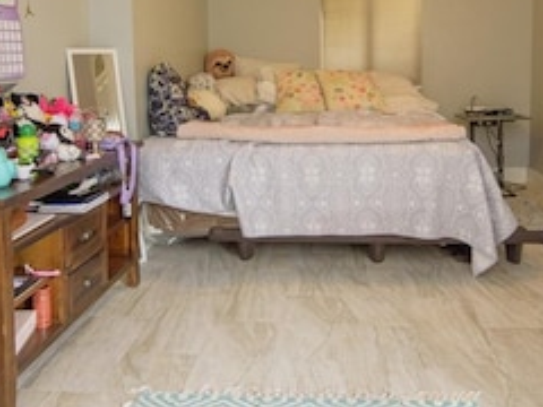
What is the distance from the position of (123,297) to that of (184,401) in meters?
0.90

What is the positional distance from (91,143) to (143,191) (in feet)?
2.27

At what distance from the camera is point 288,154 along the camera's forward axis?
110 inches

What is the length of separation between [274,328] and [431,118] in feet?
5.62

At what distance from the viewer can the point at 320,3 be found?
4.69m

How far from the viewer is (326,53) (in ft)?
15.9

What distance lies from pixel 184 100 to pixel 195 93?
132 mm

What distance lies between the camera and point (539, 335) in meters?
2.24

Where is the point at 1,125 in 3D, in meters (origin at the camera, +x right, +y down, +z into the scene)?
(-0.95, -0.30, 1.91)

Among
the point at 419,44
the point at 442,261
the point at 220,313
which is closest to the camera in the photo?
the point at 220,313

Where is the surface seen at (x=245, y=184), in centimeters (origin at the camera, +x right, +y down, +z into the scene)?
(-13, -13, 282)

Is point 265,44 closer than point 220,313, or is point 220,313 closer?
point 220,313

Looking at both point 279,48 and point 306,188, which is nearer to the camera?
point 306,188

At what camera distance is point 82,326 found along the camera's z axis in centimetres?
242

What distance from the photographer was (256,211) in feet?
9.30

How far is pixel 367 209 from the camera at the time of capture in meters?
2.78

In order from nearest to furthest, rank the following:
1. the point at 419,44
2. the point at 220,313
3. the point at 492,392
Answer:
the point at 492,392 → the point at 220,313 → the point at 419,44

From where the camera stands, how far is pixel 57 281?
6.75 feet

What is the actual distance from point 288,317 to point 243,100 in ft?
6.60

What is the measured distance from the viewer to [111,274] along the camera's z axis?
254cm

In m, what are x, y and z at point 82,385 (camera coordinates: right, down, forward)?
(-0.63, 0.58, 2.01)

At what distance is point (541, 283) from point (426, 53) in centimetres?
268

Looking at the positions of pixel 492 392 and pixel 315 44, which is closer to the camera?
pixel 492 392
